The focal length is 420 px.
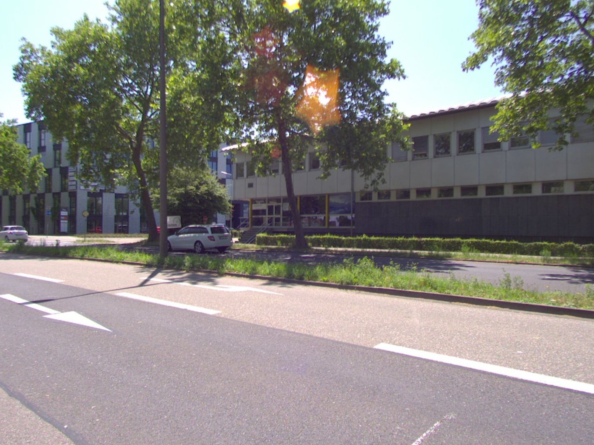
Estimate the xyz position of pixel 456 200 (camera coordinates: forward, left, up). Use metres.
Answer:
(27.77, -10.26, 1.41)

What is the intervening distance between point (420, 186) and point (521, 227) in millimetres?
6445

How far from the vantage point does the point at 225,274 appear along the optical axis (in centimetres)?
1219

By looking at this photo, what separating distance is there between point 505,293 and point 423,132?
22.5 metres

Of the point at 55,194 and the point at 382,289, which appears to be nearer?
the point at 382,289

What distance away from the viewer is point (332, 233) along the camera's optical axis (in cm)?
3404

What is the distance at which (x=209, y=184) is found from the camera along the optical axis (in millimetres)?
43824

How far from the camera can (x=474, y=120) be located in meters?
26.7

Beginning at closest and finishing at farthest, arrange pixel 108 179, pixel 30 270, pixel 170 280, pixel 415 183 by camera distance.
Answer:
pixel 170 280 → pixel 30 270 → pixel 415 183 → pixel 108 179

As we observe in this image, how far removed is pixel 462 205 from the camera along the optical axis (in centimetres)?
2755

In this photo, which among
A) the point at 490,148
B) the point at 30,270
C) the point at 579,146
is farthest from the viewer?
the point at 490,148

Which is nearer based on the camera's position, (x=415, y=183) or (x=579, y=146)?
(x=579, y=146)

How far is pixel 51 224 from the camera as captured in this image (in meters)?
58.7

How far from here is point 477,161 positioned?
86.9 ft

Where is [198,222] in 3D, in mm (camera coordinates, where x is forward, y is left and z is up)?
(45784, 10725, 35)

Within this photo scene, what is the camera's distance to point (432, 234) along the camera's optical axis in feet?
94.3

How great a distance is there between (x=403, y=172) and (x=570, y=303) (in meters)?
23.1

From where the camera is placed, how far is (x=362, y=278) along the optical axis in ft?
32.1

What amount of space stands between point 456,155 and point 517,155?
137 inches

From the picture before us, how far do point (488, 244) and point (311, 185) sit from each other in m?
15.9

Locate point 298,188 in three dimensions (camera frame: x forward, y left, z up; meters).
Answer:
(35.60, -0.13, 2.81)

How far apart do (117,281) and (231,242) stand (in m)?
9.95

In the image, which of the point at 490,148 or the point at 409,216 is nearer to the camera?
the point at 490,148
